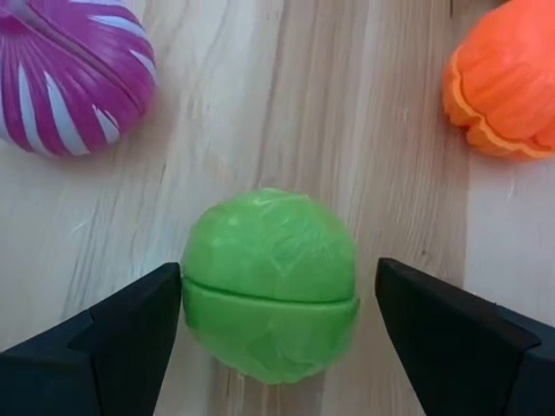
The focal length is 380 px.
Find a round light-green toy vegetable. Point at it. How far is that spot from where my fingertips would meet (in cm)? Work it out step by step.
Where the fingertips would meet: pixel (276, 277), depth ≈ 11.0 cm
Round light-green toy vegetable: pixel (269, 283), depth ≈ 8.8 cm
Ahead = object depth - fingertip depth = 8.8 - 11.0 = -2.2 cm
Right of the fingertips ≈ -0.4 cm
Down from the fingertips ≈ -0.2 cm
Straight-line distance = sqrt(ahead^2 + right^2 + down^2) = sqrt((-2.2)^2 + (-0.4)^2 + (-0.2)^2) = 2.2 cm
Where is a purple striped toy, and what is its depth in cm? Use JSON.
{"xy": [59, 72], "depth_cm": 9.5}
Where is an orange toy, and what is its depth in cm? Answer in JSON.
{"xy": [533, 74], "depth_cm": 10.8}
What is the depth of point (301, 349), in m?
0.089
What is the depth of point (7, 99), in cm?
9.7
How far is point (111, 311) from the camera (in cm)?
7.3
